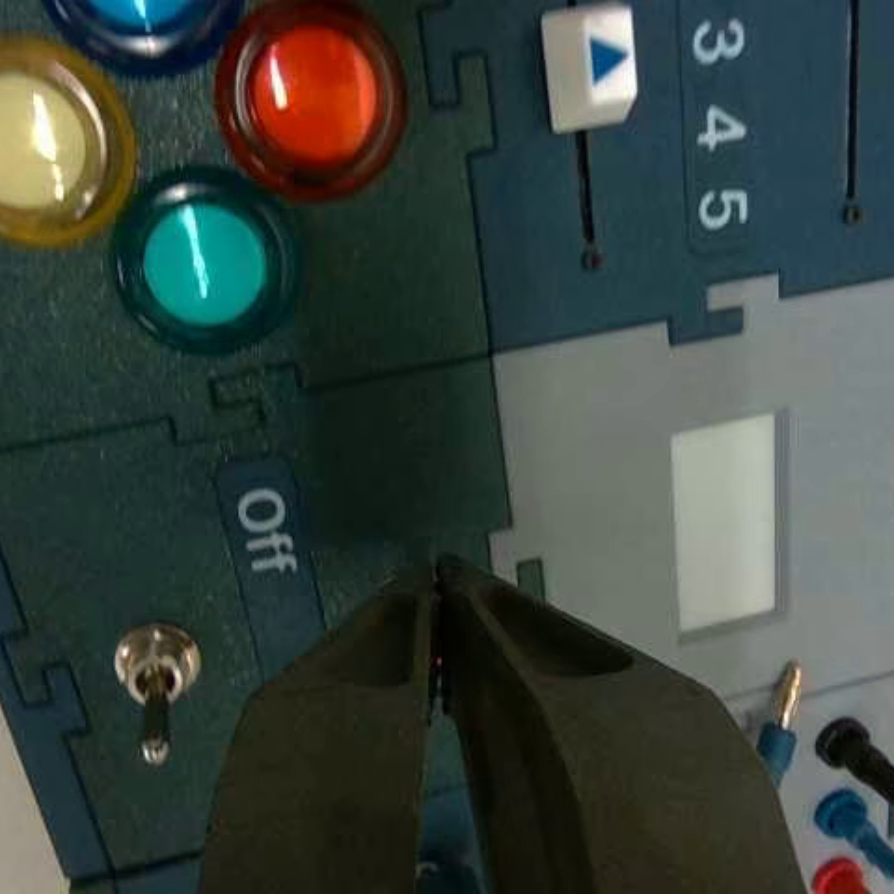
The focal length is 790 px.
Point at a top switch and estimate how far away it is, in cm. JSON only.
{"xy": [576, 92], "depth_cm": 12.8}
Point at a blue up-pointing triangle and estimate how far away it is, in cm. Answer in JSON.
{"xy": [609, 54], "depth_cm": 12.5}
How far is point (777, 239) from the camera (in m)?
0.155
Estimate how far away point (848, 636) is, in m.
0.187
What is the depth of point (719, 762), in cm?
7.2
